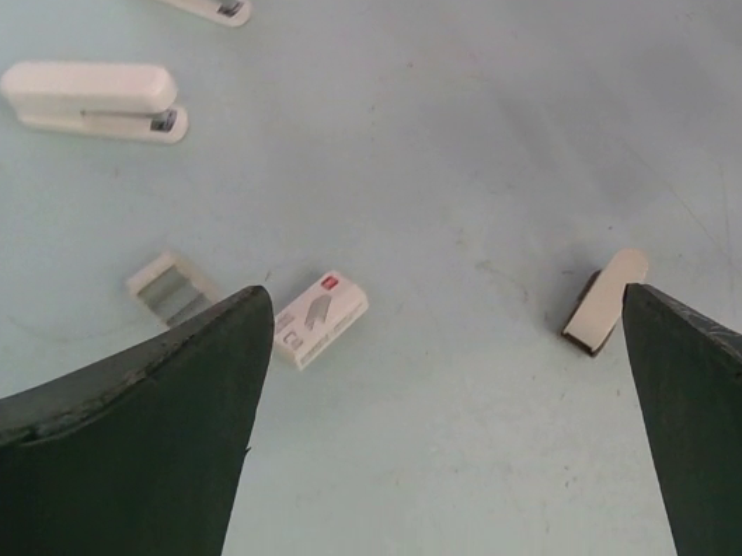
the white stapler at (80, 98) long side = 10.5 cm
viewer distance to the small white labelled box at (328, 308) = 34.1 cm
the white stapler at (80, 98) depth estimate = 37.3 cm
